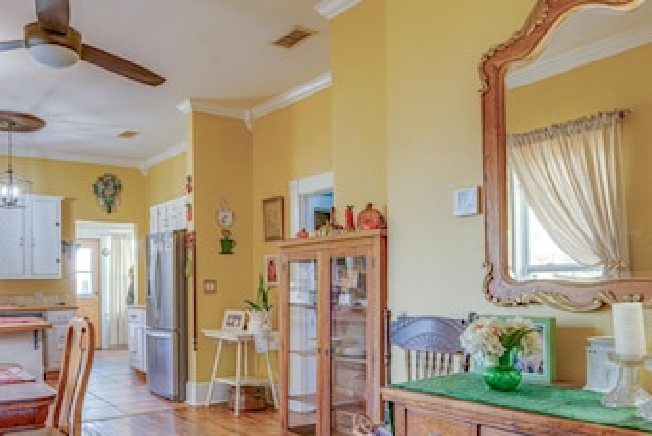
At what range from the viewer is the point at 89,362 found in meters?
2.65

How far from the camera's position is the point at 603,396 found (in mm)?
1744

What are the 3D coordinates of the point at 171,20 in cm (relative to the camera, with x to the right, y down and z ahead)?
(-108, -136, 413)

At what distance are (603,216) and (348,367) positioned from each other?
1.72 metres

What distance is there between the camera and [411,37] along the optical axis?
2948mm

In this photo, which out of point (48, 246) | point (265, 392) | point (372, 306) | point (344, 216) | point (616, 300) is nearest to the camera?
point (616, 300)

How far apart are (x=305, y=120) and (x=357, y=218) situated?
7.36 feet

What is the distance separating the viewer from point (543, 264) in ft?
7.39

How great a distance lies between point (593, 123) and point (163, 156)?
658 centimetres

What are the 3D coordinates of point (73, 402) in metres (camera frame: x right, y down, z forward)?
(-1.26, 0.92, 2.71)

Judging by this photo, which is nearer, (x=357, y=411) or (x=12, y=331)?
(x=357, y=411)

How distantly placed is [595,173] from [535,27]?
2.03ft

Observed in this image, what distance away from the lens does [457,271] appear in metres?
2.61

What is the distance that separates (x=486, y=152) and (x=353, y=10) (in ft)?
6.18

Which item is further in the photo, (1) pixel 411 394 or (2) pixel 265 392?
(2) pixel 265 392

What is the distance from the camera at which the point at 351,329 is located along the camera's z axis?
3.33 m

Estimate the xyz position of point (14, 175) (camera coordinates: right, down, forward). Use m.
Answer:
(-4.14, -0.54, 7.49)

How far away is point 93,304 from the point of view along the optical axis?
34.2 feet

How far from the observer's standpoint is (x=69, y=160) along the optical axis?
7897 millimetres

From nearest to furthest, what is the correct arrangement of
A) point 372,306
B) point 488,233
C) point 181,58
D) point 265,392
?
point 488,233, point 372,306, point 181,58, point 265,392

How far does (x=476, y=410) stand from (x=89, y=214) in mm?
7339

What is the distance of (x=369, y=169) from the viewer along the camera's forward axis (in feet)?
12.5

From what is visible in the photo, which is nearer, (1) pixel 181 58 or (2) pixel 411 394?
(2) pixel 411 394
